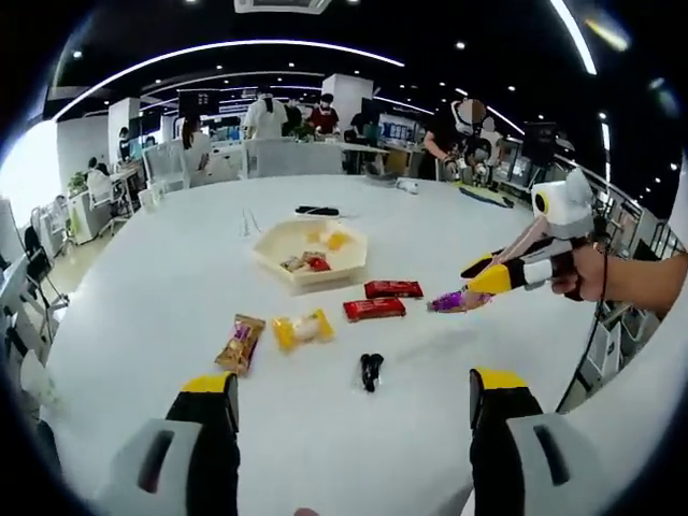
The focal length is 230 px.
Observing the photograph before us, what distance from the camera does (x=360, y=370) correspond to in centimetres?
24.7

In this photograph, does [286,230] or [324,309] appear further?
[286,230]

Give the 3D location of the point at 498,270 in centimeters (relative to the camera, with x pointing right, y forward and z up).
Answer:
(15.2, 19.8, -0.4)

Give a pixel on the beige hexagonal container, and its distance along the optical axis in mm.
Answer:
(321, 283), 374 mm

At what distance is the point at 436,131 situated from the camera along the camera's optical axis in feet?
4.384

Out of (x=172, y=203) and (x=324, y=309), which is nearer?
(x=324, y=309)

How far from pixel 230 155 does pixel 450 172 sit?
2.262 metres

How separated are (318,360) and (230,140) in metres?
6.551

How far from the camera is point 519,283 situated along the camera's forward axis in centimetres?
18.7

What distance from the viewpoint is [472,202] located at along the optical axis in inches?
40.38

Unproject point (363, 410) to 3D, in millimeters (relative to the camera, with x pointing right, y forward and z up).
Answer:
(15, 205, -150)

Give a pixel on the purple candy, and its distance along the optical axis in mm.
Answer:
(449, 302), 238 mm

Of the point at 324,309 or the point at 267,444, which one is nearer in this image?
the point at 267,444

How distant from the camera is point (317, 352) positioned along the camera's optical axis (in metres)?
0.262

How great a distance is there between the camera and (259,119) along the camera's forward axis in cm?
191.1

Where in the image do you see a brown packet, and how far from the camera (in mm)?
(239, 342), 231 mm

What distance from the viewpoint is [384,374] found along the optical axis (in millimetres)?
245

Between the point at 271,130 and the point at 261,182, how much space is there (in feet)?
5.558

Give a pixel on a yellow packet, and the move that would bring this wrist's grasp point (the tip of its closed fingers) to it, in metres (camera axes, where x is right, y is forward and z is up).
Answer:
[302, 328], offset (-0.055, 0.143, -0.025)

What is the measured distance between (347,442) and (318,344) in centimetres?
12.8

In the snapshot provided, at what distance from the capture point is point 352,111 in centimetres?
475.6
